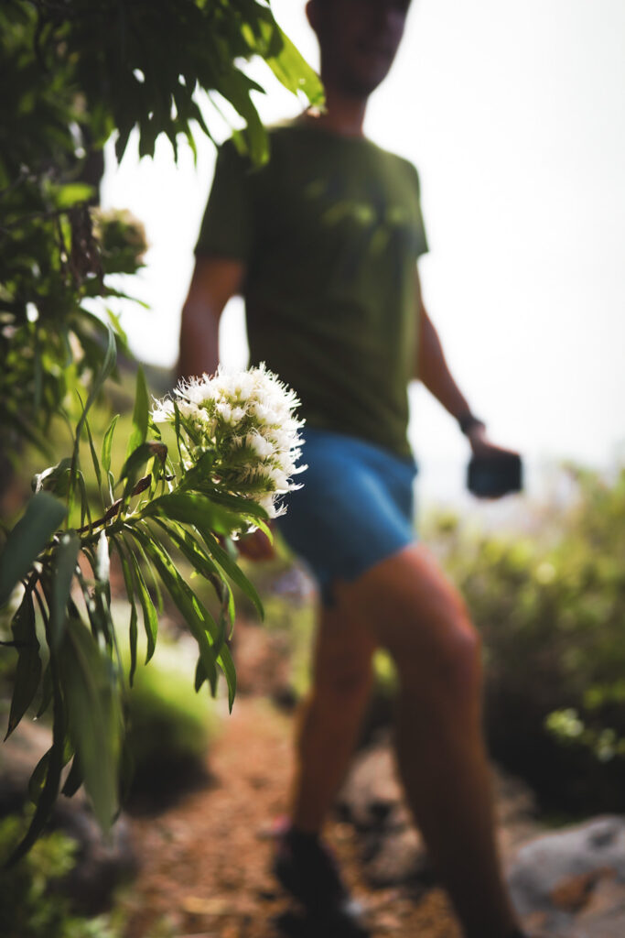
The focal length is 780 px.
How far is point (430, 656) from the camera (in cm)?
119.2
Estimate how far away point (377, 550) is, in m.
1.226
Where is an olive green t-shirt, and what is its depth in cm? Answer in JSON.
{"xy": [325, 271], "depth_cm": 135.2}
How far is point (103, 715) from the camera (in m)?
0.618
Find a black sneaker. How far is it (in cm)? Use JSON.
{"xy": [313, 877], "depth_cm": 155.8}
